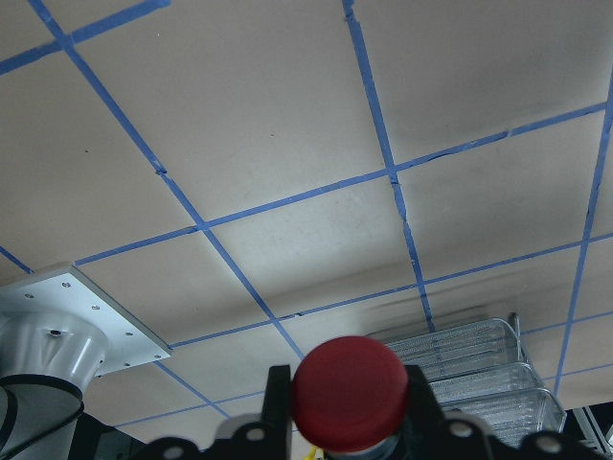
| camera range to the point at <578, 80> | 44.4 centimetres |
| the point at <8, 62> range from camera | 38.8 centimetres |
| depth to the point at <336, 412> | 13.2 centimetres |
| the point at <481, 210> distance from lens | 57.0 centimetres |
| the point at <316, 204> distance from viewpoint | 54.0 centimetres |
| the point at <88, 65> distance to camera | 39.5 centimetres |
